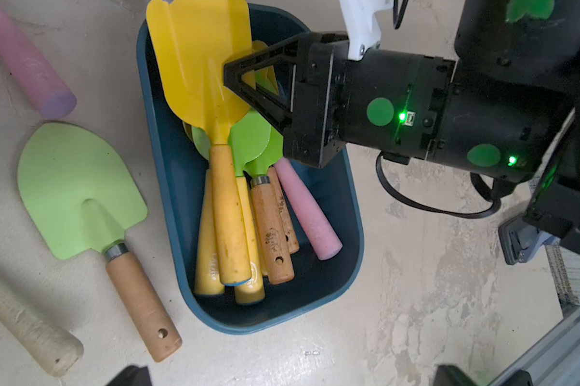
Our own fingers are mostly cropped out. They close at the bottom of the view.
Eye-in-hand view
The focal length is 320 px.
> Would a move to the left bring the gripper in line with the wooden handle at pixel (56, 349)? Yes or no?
yes
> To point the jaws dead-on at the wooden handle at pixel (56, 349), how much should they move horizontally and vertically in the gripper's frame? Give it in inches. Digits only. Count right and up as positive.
[-5.8, -3.2]
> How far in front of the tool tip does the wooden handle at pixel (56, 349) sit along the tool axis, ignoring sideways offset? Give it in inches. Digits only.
3.0
